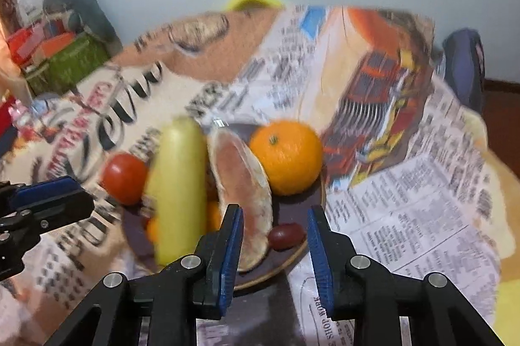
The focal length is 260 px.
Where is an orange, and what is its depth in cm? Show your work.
Location: (288, 148)
Endpoints: (273, 121), (307, 188)
Apparent size = √((307 - 273)² + (188 - 121)²) = 75 px
Physical size ≈ 6.4 cm
Depth = focal length · physical size / apparent size = 260 · 6.4 / 75 = 22.2 cm
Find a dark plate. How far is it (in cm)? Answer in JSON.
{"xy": [292, 208], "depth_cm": 22.2}
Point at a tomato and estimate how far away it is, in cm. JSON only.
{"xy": [124, 172], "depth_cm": 19.9}
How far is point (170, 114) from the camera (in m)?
0.359
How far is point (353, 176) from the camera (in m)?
0.238
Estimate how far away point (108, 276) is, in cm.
6.4
